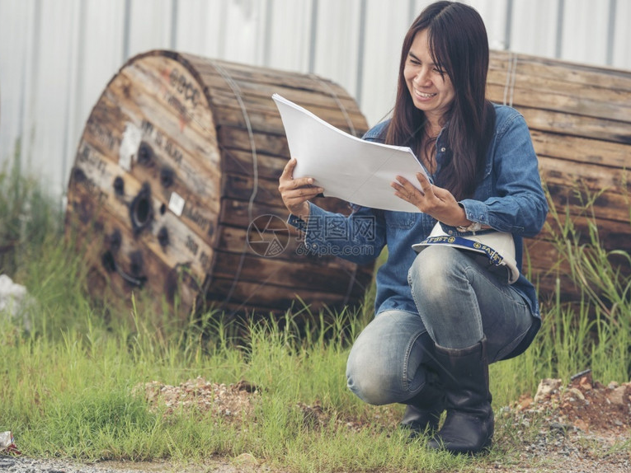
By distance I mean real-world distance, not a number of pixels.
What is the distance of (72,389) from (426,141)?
1390mm

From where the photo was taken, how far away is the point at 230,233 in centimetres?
719

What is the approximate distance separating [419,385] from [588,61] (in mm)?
5865

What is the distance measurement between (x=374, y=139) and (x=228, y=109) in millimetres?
2065

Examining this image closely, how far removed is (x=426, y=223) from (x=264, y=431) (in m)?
0.81

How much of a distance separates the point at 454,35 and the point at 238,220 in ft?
8.37

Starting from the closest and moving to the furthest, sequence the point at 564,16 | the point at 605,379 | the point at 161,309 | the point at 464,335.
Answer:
the point at 464,335
the point at 605,379
the point at 161,309
the point at 564,16

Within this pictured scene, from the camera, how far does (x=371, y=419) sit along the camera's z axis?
223 inches

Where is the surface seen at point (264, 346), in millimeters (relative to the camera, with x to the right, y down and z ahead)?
(-189, 407, 6182)

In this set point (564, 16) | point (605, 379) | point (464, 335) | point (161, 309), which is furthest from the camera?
point (564, 16)

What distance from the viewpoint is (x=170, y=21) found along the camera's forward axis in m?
11.4

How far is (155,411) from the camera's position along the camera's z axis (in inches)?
204

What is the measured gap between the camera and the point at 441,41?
4814 mm

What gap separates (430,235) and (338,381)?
1174 mm

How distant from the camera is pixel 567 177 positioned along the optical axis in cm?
732

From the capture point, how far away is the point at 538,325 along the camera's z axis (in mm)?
5083

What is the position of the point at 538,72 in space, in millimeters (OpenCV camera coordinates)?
(1040, -768, 7804)

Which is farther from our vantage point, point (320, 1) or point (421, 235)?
point (320, 1)

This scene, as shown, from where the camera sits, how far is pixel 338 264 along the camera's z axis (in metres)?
7.51

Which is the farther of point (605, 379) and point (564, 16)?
point (564, 16)

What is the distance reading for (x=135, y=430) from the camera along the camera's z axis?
4778mm

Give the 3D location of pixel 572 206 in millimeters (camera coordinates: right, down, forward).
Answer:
(1122, -131, 7286)

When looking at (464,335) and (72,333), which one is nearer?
(464,335)
